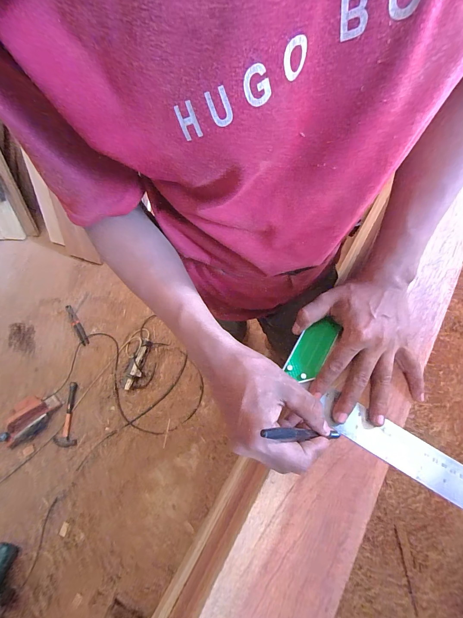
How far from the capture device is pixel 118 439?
3.891 feet

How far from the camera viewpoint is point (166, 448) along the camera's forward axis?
3.843 feet

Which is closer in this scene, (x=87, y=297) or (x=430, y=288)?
(x=430, y=288)

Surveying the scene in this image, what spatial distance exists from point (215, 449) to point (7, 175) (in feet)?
5.547

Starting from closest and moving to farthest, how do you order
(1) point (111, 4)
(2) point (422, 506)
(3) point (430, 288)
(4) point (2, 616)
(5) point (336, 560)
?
(1) point (111, 4)
(5) point (336, 560)
(3) point (430, 288)
(2) point (422, 506)
(4) point (2, 616)

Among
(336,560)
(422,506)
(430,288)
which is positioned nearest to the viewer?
(336,560)

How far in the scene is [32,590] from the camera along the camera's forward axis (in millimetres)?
996

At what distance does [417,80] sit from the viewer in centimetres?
15.7

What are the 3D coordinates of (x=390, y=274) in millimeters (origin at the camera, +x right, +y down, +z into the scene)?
(181, -40, 307)

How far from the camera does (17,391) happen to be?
125.6 centimetres

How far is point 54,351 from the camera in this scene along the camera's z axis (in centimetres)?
131.6

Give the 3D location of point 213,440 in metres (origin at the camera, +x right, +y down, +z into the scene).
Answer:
(-0.079, 0.568, 1.167)

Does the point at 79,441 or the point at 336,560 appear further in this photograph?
the point at 79,441

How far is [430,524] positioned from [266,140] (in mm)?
951

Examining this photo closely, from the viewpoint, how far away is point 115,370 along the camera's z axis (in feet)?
4.233

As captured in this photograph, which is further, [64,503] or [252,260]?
[64,503]

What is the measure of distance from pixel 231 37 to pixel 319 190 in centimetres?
12.0

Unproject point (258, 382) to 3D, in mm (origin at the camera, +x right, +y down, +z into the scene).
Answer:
(24, 63, 233)

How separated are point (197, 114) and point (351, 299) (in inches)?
9.50

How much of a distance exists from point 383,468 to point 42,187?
1778 mm

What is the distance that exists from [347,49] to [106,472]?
142.7cm

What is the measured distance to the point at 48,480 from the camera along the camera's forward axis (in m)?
1.153

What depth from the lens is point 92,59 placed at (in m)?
0.151
